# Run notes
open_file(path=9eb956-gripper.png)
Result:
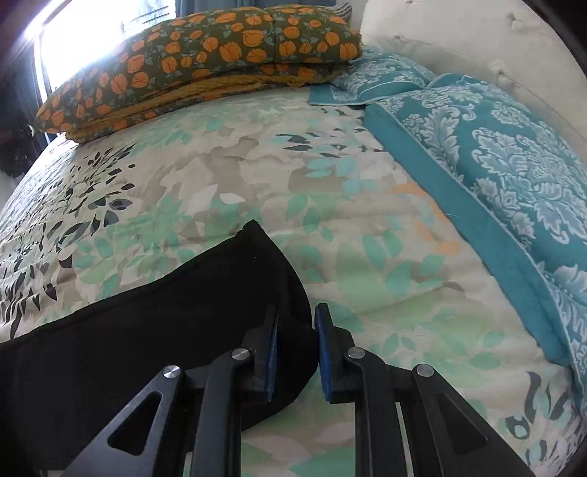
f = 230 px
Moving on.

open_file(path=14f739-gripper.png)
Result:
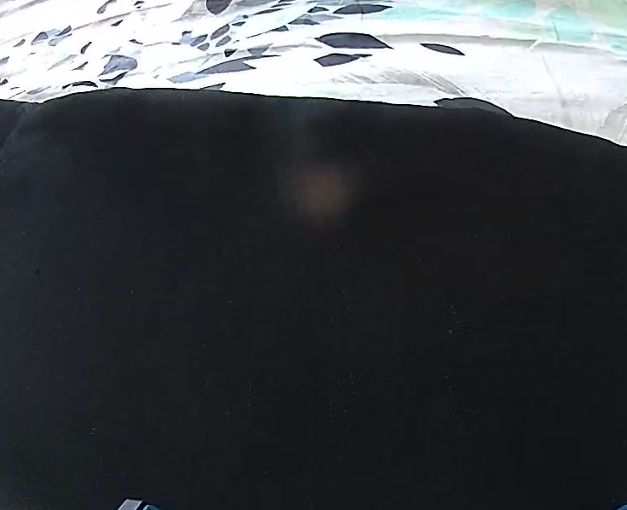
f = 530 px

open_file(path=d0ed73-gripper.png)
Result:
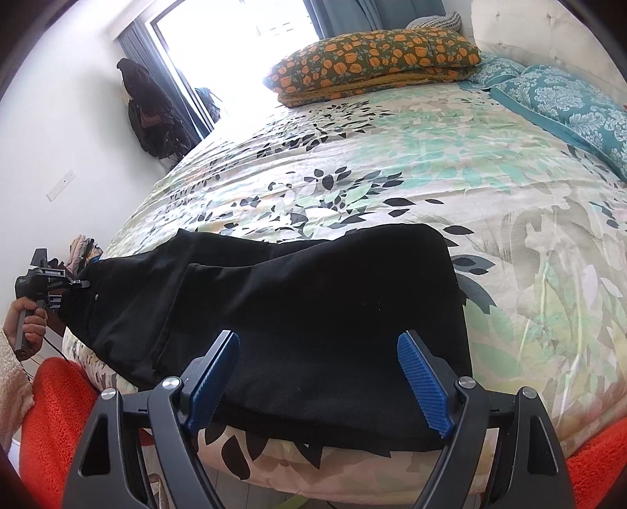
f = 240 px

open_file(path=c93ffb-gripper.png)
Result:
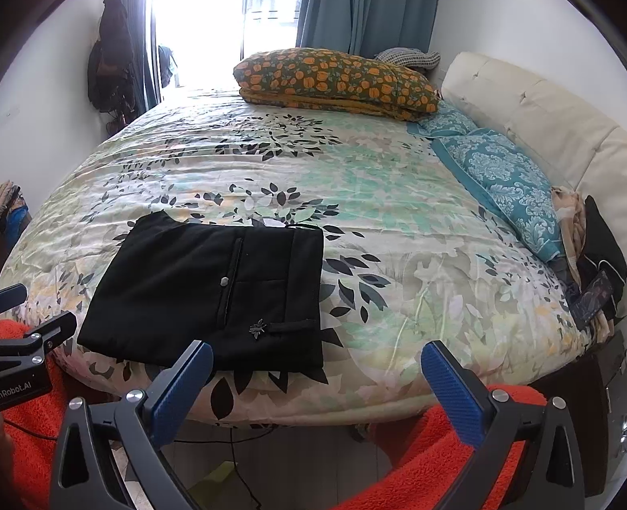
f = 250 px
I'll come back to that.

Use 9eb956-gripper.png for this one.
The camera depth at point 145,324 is 12.8 centimeters.
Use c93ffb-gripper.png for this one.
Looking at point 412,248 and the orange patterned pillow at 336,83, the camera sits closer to point 412,248.
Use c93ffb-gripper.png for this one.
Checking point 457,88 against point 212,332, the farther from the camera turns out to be point 457,88.
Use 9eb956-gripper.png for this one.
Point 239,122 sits 34.2 centimeters from the camera.
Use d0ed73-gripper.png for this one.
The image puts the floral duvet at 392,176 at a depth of 33.0 centimeters.
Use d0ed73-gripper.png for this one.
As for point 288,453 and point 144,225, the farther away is point 144,225.
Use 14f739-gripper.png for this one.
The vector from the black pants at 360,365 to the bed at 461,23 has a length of 22.0 centimeters.
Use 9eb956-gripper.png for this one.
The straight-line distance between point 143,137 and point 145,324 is 44.2 centimeters.
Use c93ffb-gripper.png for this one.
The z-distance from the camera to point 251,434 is 54.8 centimeters.
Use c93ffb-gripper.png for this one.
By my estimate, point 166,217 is 37.6 centimeters from the camera.
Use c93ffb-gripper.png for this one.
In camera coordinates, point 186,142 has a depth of 67.6 centimeters.
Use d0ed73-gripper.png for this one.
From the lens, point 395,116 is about 53.2 centimeters away.
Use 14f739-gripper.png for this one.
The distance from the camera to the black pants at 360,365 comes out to 12.6 centimeters.
